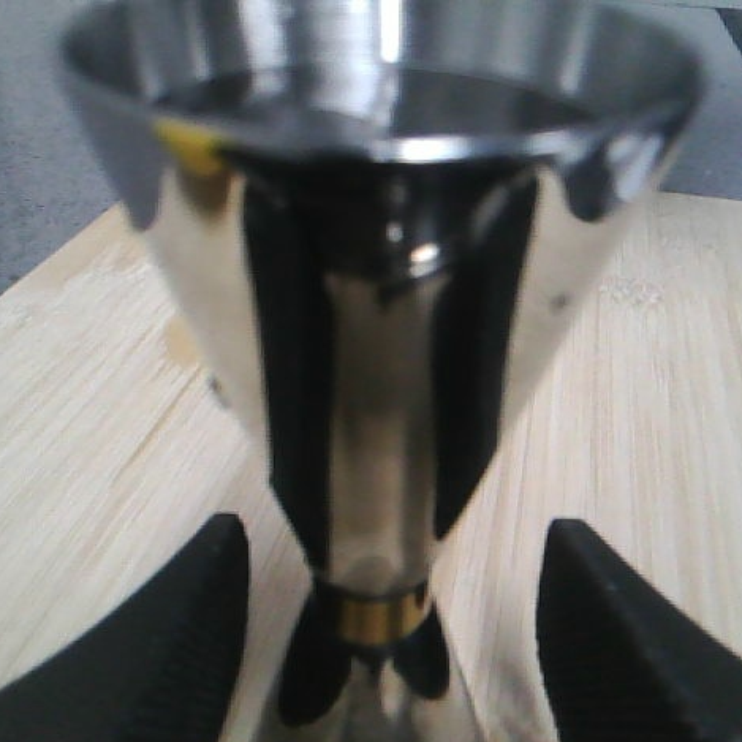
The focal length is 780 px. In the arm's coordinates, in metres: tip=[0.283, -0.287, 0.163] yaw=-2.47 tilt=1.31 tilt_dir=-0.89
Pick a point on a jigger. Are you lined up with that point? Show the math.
Jigger: at (378, 196)
Where the gripper would land if it went straight down: (396, 569)
Offset right in the picture ≈ -0.001 m
Offset up in the picture ≈ -0.027 m (measured parallel to the ground, though from here the point appears above the landing spot)
Picture right, in the arm's axes = (cos(yaw), sin(yaw)) = (cos(-2.47), sin(-2.47)) = (-0.783, -0.622)
Picture up, in the arm's axes = (-sin(yaw), cos(yaw)) = (0.622, -0.783)
Move = offset right * picture right + offset up * picture up = -0.001 * (-0.783, -0.622) + (-0.027) * (0.622, -0.783) = (-0.016, 0.022) m
Target = tip + move = (0.283, -0.287) + (-0.016, 0.022) = (0.267, -0.265) m
Distance to move = sqrt((-0.016)^2 + 0.022^2) = 0.027 m
Lined up (within 0.02 m)? 0.027 >= 0.02, so no
